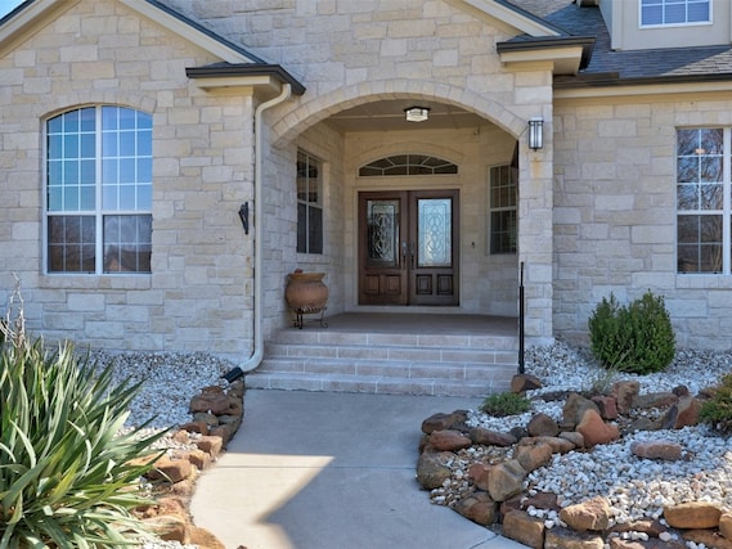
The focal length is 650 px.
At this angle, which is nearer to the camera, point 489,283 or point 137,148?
point 137,148

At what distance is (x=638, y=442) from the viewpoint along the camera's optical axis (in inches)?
181

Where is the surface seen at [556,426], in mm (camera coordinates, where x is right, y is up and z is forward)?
(1491, -1189, 5115)

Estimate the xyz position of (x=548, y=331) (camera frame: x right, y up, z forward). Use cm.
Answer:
(219, -68, 782)

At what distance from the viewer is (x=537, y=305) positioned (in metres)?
7.80

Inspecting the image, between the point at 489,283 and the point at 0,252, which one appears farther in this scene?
the point at 489,283

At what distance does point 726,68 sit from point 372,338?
554 centimetres

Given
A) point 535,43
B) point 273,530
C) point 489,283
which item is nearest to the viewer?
point 273,530

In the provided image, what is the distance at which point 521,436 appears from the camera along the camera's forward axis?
17.0 ft

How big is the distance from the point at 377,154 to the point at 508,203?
2517 millimetres

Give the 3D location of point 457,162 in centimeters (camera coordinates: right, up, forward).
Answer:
(161, 197, 1149)

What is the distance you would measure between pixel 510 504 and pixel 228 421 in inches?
117

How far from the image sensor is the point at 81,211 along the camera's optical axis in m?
8.58

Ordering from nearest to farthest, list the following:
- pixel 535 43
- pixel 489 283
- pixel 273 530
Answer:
pixel 273 530 < pixel 535 43 < pixel 489 283

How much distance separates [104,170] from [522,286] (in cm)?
549

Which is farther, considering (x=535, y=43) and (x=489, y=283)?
(x=489, y=283)

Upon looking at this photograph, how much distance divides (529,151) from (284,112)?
3099 millimetres

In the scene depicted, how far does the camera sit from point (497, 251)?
11.1 m

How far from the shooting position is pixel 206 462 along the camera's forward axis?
519cm

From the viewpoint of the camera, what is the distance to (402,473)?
501 centimetres

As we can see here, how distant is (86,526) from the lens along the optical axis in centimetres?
314

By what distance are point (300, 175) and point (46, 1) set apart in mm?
3943

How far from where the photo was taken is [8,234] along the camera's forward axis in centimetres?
865
